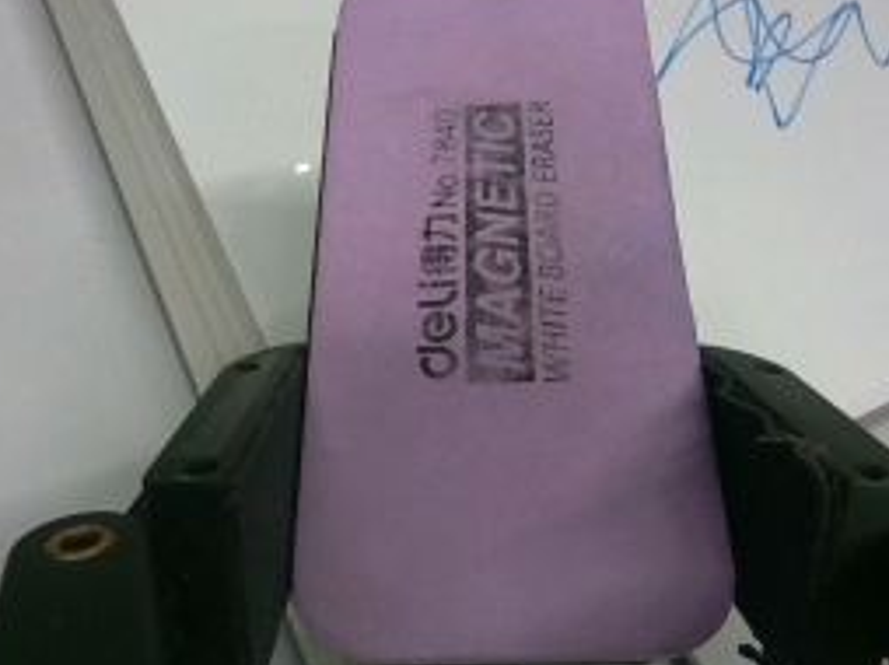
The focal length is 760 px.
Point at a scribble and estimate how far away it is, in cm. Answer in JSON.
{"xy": [768, 50], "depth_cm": 25.5}
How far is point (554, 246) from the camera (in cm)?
10.4
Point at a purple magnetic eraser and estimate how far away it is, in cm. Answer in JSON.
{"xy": [512, 526], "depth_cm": 9.0}
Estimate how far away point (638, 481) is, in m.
0.091
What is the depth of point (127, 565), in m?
0.065
